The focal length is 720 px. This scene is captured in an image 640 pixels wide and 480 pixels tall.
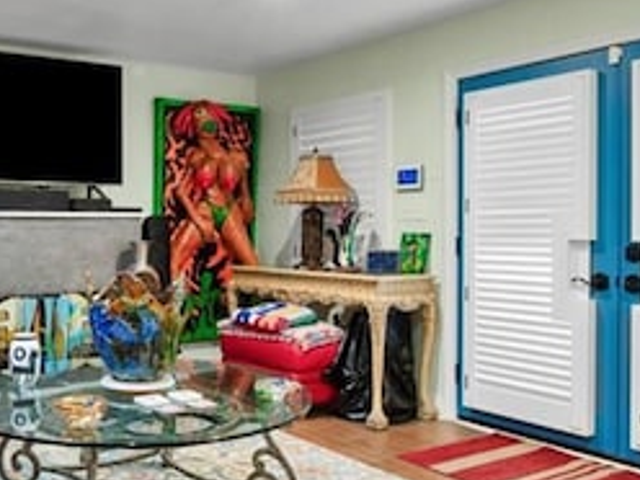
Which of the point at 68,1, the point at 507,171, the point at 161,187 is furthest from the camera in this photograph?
the point at 161,187

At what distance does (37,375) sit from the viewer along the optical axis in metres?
2.77

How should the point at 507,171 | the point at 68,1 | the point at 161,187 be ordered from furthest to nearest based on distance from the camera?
the point at 161,187 > the point at 507,171 > the point at 68,1

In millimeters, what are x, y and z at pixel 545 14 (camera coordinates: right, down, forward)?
(1085, -1159, 4137)

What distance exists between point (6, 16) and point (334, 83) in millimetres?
2325

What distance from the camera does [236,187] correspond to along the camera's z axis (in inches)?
223

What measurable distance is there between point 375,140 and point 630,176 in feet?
5.06

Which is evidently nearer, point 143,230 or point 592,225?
point 592,225

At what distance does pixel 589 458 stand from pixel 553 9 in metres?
2.27

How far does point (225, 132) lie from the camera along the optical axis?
561 cm

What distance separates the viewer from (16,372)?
275cm

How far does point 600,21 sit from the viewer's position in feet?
13.0

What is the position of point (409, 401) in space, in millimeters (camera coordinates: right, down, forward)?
(475, 966, 4545)

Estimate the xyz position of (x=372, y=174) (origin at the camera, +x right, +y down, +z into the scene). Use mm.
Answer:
(289, -429, 4953)

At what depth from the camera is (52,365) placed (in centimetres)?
312

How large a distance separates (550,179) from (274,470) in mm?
2092

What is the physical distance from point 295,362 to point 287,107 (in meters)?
2.16

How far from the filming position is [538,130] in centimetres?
419

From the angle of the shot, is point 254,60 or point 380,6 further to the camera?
point 254,60

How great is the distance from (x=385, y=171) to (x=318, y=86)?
3.00 feet

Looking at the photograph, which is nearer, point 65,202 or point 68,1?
point 68,1

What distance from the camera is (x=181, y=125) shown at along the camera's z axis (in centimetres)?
534

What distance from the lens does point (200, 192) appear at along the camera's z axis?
5446mm
